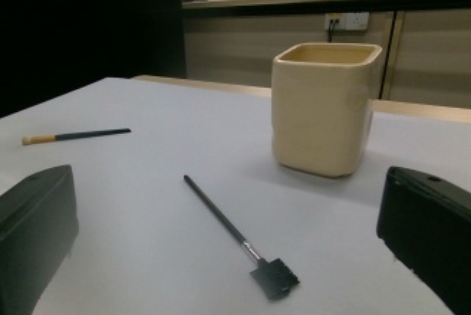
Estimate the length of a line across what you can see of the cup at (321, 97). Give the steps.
True size ~ 13.2 cm
Edge pixels: (312, 173), (328, 43)
Apparent size = sqrt((328 - 312)**2 + (173 - 43)**2) = 131 px
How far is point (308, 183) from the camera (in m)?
0.296
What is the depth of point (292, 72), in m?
0.266
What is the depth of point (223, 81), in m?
1.792
